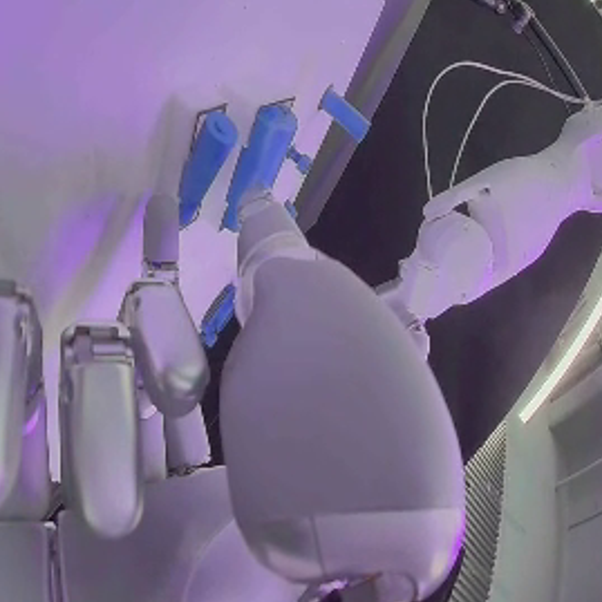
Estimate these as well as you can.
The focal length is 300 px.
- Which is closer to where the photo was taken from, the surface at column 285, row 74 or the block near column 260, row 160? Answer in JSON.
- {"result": "block near column 260, row 160"}
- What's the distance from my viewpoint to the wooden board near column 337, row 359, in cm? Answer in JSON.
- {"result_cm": null}
